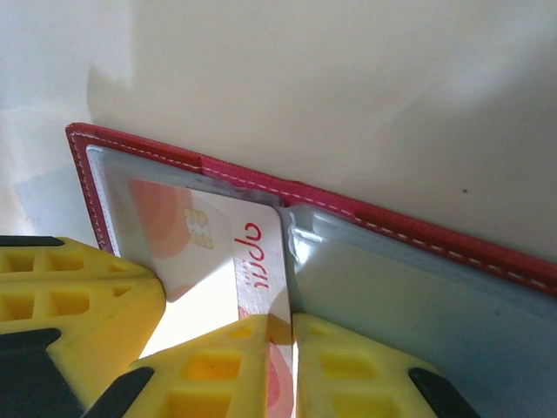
| lens-to-point at (258, 164) distance | 8 cm |
| distance camera to the point at (423, 246) | 6 cm |
| deeper object, the point at (497, 238) vs the point at (238, 174) | The point at (238, 174) |
| camera range to the point at (186, 36) | 7 cm |
| camera range to the point at (72, 109) | 12 cm |
